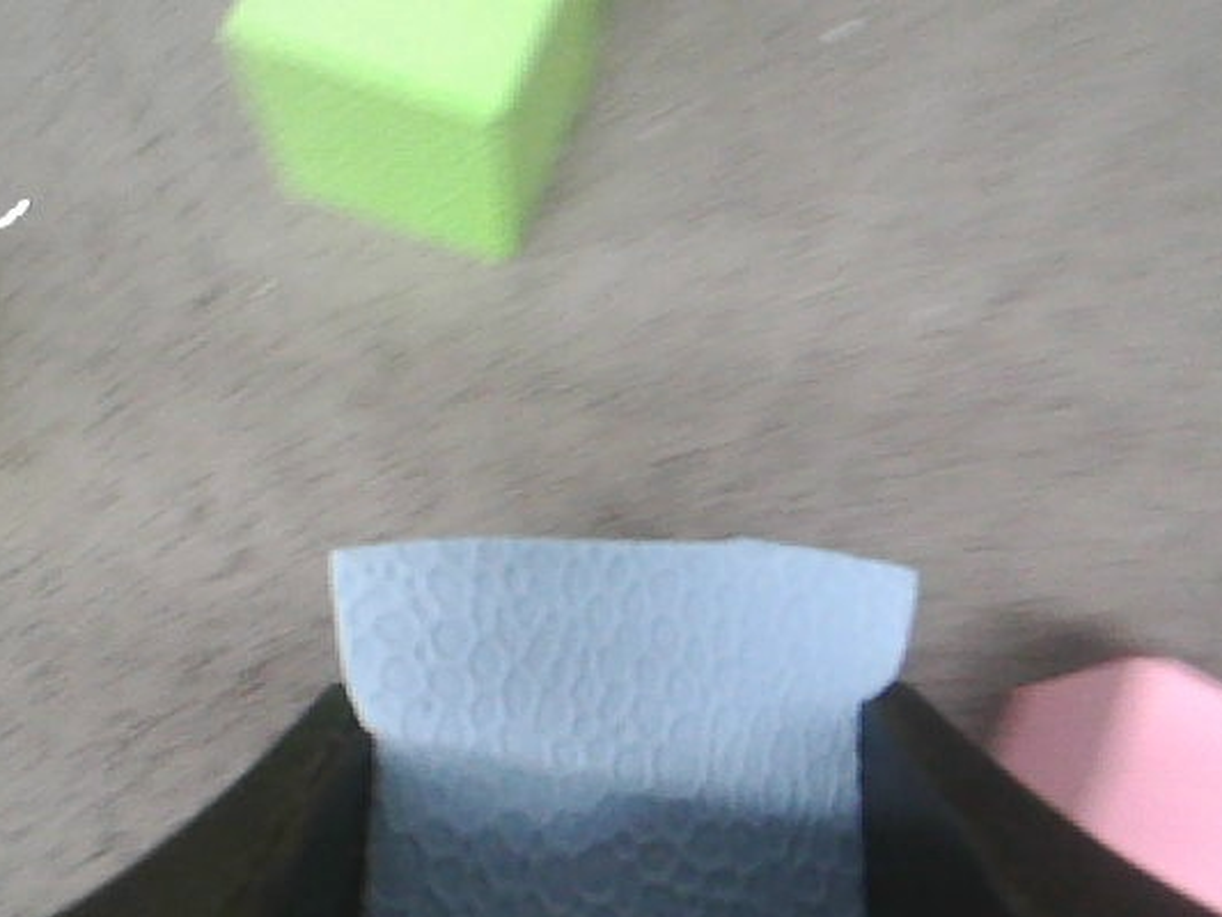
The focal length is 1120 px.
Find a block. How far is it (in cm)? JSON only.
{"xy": [418, 115], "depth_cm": 23.6}
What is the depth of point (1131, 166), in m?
0.301
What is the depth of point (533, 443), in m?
0.275
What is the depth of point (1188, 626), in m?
0.268
